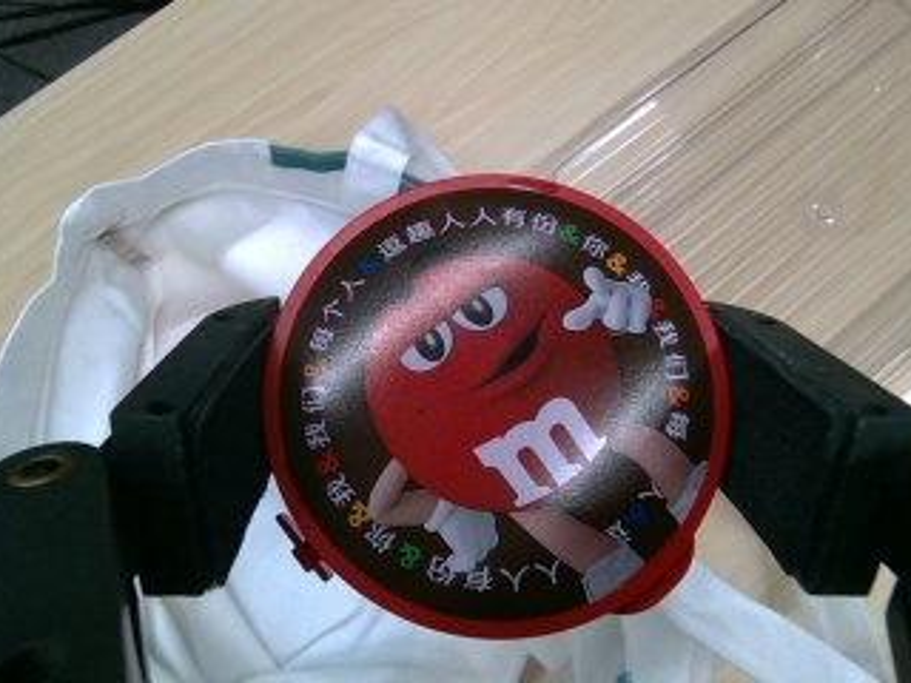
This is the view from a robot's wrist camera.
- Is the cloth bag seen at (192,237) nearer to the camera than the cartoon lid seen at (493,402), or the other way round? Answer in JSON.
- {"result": "cartoon lid"}
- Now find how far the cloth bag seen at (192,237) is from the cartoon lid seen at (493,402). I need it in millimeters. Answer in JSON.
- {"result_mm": 242}
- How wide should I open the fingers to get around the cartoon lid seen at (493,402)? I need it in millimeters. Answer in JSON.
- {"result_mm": 66}
